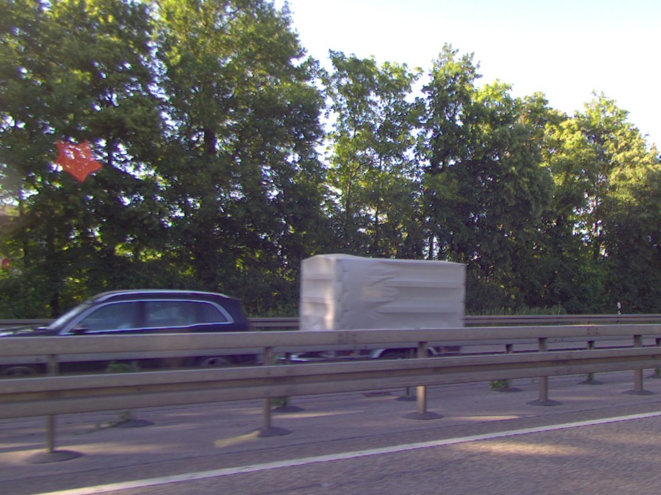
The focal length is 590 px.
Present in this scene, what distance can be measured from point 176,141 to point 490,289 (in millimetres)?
12976

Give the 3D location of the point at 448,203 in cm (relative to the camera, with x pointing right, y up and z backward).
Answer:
(584, 210, -2885)

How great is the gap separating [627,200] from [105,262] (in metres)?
27.5

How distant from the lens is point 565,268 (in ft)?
101

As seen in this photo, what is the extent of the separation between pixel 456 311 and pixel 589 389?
12.5 feet

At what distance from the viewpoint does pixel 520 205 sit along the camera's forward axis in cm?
2696

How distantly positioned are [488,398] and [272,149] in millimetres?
15350

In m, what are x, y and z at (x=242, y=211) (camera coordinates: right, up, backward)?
(-3.02, 1.18, -20.81)

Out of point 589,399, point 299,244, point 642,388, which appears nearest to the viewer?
point 589,399

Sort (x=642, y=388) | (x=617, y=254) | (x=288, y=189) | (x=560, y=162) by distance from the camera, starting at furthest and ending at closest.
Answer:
(x=617, y=254) > (x=560, y=162) > (x=288, y=189) > (x=642, y=388)

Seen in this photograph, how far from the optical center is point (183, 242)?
71.7 ft

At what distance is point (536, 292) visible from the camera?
32.1 metres

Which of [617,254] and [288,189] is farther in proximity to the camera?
[617,254]

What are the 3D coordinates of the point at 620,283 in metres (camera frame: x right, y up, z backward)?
(16.94, -1.99, -33.11)

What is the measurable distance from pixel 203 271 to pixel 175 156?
4.43 m

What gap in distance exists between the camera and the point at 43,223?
19561 millimetres

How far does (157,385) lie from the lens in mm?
5475

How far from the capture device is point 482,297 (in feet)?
41.2

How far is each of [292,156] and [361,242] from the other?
4.58m

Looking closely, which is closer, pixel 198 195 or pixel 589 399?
pixel 589 399

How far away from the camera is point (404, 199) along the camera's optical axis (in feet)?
84.3

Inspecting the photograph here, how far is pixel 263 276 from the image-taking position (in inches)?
941

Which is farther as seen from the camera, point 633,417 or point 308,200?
point 308,200
